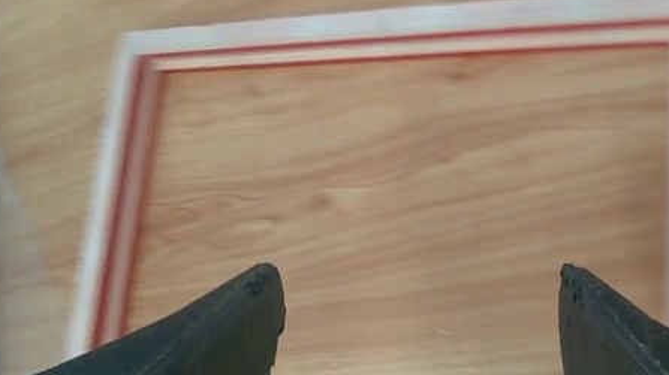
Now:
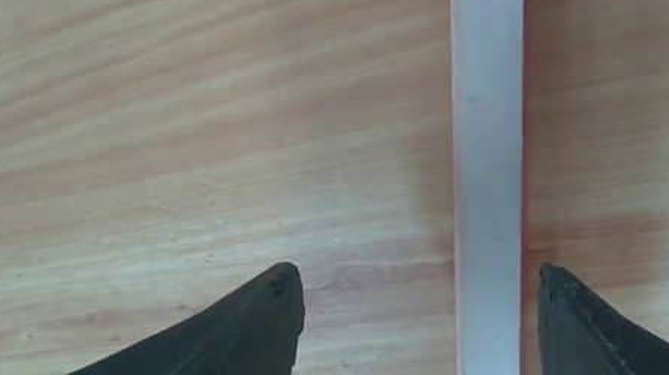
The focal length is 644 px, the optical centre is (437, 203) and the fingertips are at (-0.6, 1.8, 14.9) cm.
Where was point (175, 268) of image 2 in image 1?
out of view
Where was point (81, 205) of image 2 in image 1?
[387, 328]
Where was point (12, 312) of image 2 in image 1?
out of view
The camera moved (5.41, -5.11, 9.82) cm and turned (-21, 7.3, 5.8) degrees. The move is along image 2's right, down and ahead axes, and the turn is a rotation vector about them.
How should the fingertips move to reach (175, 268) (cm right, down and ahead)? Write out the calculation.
In image 1: out of view, so can't triangulate
Depth: about 20.9 cm
Right of the camera = (x - centre x) * depth / focal length = (175 - 437) * 20.9 / 644 = -8.5 cm
Down from the camera = (y - centre y) * depth / focal length = (268 - 203) * 20.9 / 644 = 2.1 cm
From the fingertips = (right, down, depth) - fingertips = (-8.5, 2.1, 20.9) - (-0.6, 1.8, 14.9) = (-7.9, 0.3, 6.0) cm
Would closing now pinch that exact spot? no
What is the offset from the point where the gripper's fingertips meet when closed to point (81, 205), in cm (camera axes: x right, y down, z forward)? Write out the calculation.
In image 1: (387, 328)
Lens distortion: small
Corrected for the turn = (387, 328) rotated by (21, -7.3, -5.8) degrees = (304, 98)
Disparity in x = 304 - 81 = 223 px
Pixels from centre = 304 - 437 = -133 px
Depth = (focal length * move right - pixels from centre * move ahead) / disparity = (644 * 5.41 - (-133) * 9.82) / 223 = (3484.04 - (-1306.06)) / 223 = 4790.1 / 223 = 21.5 cm
Right of the camera = (x - centre x) * depth / focal length = (81 - 437) * 21.5 / 644 = -11.9 cm
Down from the camera = (y - centre y) * depth / focal length = (205 - 203) * 21.5 / 644 = 0.1 cm
From the fingertips = (right, down, depth) - fingertips = (-11.9, 0.1, 21.5) - (-0.6, 1.8, 14.9) = (-11.3, -1.7, 6.6) cm
Would closing now pinch that exact spot? no
